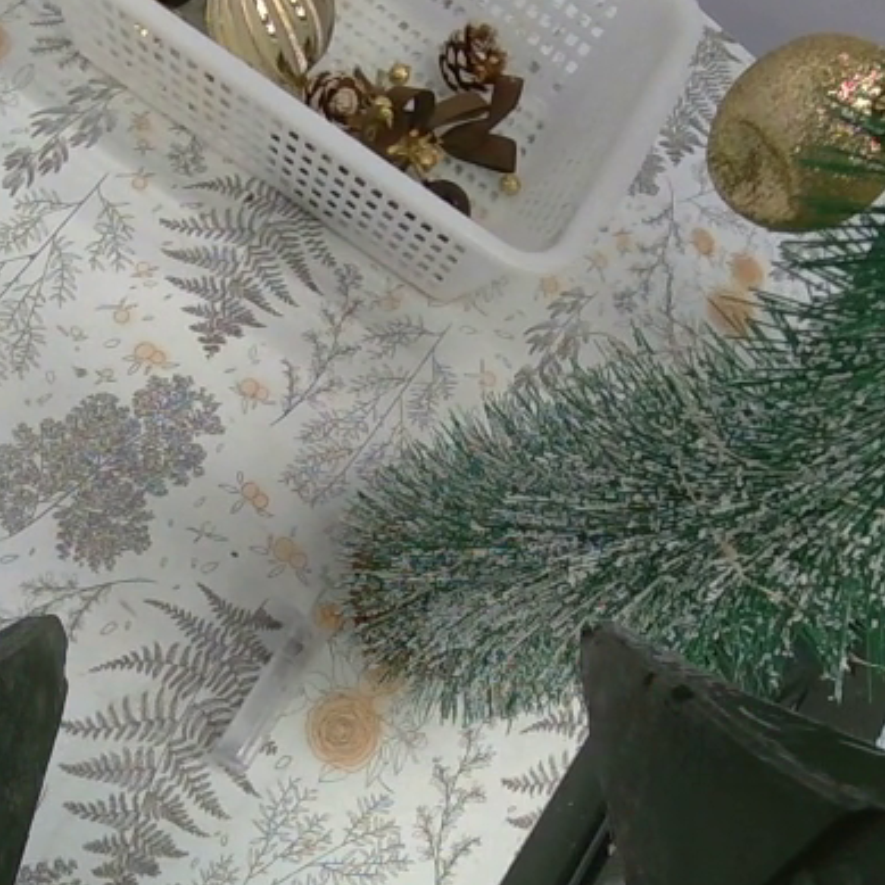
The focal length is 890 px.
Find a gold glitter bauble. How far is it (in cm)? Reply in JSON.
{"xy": [776, 119], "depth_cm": 17.1}
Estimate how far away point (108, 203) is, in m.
0.505
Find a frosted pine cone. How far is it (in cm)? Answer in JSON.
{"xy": [469, 62], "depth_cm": 56.3}
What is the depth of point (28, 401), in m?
0.459
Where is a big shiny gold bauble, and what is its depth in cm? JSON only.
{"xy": [271, 19], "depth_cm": 48.8}
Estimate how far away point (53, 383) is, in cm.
46.5
